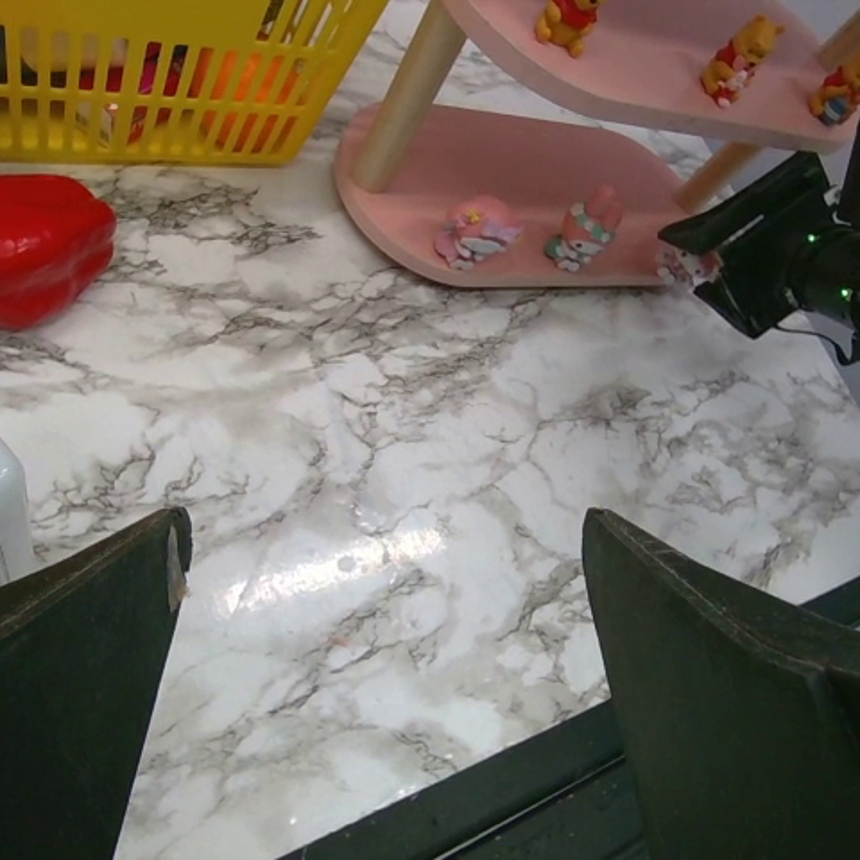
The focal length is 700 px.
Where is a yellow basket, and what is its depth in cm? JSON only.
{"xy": [226, 81], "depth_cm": 43.2}
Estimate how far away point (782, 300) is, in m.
0.528
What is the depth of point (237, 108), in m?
0.454
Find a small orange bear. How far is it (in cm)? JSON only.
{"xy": [835, 99], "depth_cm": 50.7}
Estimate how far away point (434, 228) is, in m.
0.537
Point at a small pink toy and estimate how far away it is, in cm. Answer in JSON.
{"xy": [482, 228], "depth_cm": 48.6}
